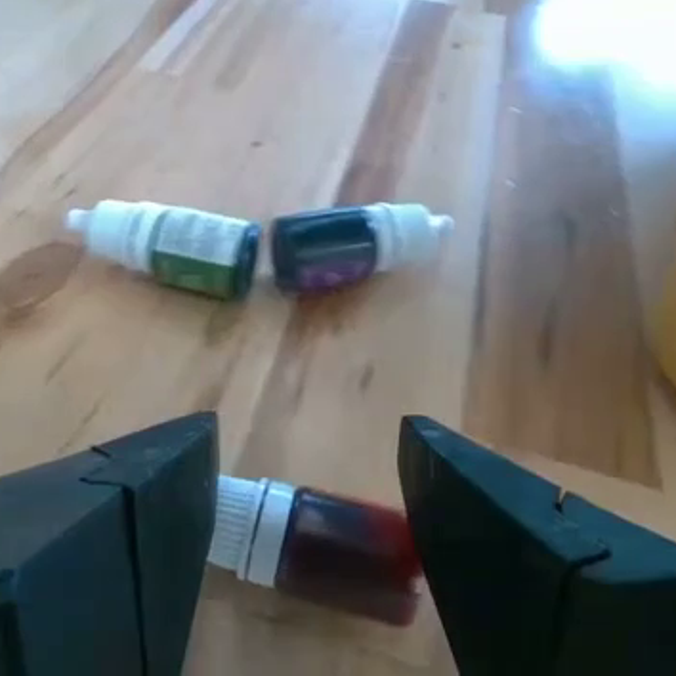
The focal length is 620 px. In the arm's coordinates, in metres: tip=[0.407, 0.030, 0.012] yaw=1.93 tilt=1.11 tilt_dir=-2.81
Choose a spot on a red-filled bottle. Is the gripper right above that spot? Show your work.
Red-filled bottle: at (327, 533)
Spot straight below the gripper: (310, 472)
Offset right in the image: about 0.003 m
Offset up in the image: about -0.013 m
Image right, in the arm's axes = (cos(yaw), sin(yaw)) = (cos(1.93), sin(1.93)) = (-0.352, 0.936)
Image up, in the arm's axes = (-sin(yaw), cos(yaw)) = (-0.936, -0.352)
Move = offset right * image right + offset up * image up = 0.003 * (-0.352, 0.936) + (-0.013) * (-0.936, -0.352) = (0.011, 0.007) m
New position = tip + move = (0.407, 0.030) + (0.011, 0.007) = (0.418, 0.037) m
Distance to move = sqrt(0.011^2 + 0.007^2) = 0.013 m
Lined up (within 0.02 m)? 0.013 < 0.02, so yes
